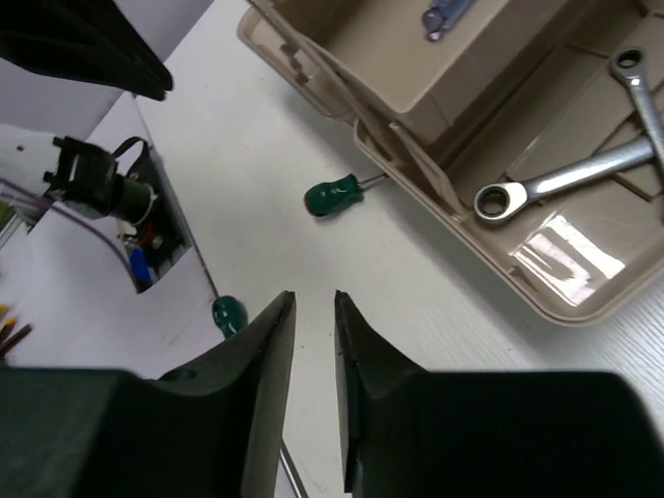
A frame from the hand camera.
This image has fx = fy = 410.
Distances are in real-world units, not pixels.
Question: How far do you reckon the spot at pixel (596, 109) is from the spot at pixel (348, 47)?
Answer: 20.1 cm.

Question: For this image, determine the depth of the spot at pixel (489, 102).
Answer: 35.8 cm.

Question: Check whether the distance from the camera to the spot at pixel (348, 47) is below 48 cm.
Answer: Yes.

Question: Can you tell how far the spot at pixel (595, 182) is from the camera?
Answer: 31.1 cm.

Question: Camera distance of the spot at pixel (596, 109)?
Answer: 31.7 cm.

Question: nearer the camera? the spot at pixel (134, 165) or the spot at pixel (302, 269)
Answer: The spot at pixel (302, 269).

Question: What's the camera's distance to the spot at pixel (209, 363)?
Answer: 8.3 cm.

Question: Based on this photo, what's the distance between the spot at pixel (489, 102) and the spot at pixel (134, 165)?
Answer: 55.8 cm.

